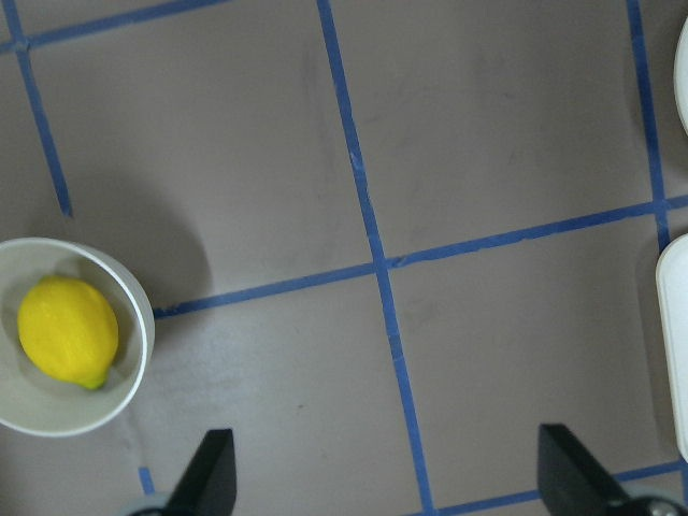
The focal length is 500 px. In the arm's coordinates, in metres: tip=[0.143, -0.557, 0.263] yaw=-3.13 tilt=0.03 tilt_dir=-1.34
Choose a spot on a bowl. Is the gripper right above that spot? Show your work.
Bowl: pixel (41, 405)
Going straight down, the gripper lands at: (363, 298)
Error right in the picture ≈ -0.256 m
Error up in the picture ≈ -0.074 m
Picture right, in the arm's axes = (cos(yaw), sin(yaw)) = (cos(-3.13), sin(-3.13)) = (-1.000, -0.012)
Picture up, in the arm's axes = (-sin(yaw), cos(yaw)) = (0.012, -1.000)
Move = error right × picture right + error up × picture up = -0.256 × (-1.000, -0.012) + (-0.074) × (0.012, -1.000) = (0.255, 0.077) m
Target = tip + move = (0.143, -0.557) + (0.255, 0.077) = (0.398, -0.480) m
Length of the move = √(0.255² + 0.077²) = 0.266 m
Lined up (within 0.02 m)? 0.266 ≥ 0.02, so no
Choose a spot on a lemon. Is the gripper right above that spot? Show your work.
Lemon: pixel (66, 319)
Going straight down, the gripper lands at: (363, 298)
Error right in the picture ≈ -0.224 m
Error up in the picture ≈ -0.003 m
Picture right, in the arm's axes = (cos(yaw), sin(yaw)) = (cos(-3.13), sin(-3.13)) = (-1.000, -0.012)
Picture up, in the arm's axes = (-sin(yaw), cos(yaw)) = (0.012, -1.000)
Move = error right × picture right + error up × picture up = -0.224 × (-1.000, -0.012) + (-0.003) × (0.012, -1.000) = (0.224, 0.006) m
Target = tip + move = (0.143, -0.557) + (0.224, 0.006) = (0.367, -0.551) m
Length of the move = √(0.224² + 0.006²) = 0.224 m
Lined up (within 0.02 m)? 0.224 ≥ 0.02, so no
